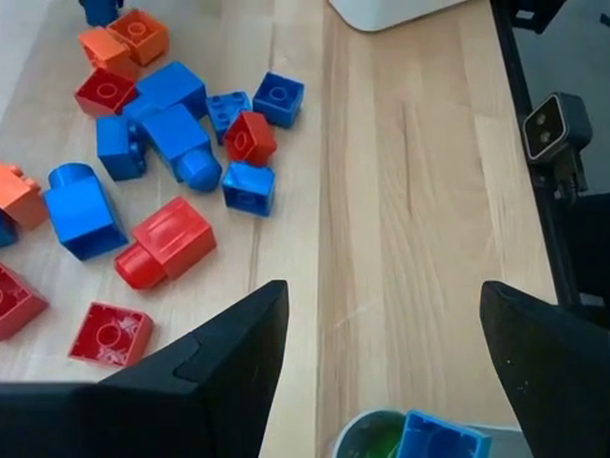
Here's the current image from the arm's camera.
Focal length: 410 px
Is pixel (71,141) farther from the camera than pixel (388,417), or is it the other way around? Answer in a sentence.

As for pixel (71,141) and pixel (388,417), the farther away is pixel (71,141).

Work out how far pixel (473,294) is from the camera's viewpoint. A rough figure will do. Answer in a sentence.

From the lens, pixel (473,294) is about 0.29 m away.

Looking at this photo, what's the depth of pixel (426,22)? A rough figure will do. Answer in a sentence.

The z-distance from the camera to pixel (426,22) is 0.41 m.

please estimate depth for pixel (428,365)
A rough figure will do. Answer in a sentence.

In camera coordinates, pixel (428,365) has a depth of 0.26 m.

How far is pixel (267,143) from me, looking through this camera? A rough figure will do. Answer in a sentence.

Pixel (267,143) is at a depth of 0.29 m.

Estimate depth: pixel (231,271). A rough figure will do. Answer in a sentence.

From the lens, pixel (231,271) is about 0.28 m away.

How far off is pixel (428,365) from pixel (231,271)? A rough figure will do. Answer in a sentence.

The estimated distance from pixel (428,365) to pixel (231,271) is 0.14 m.

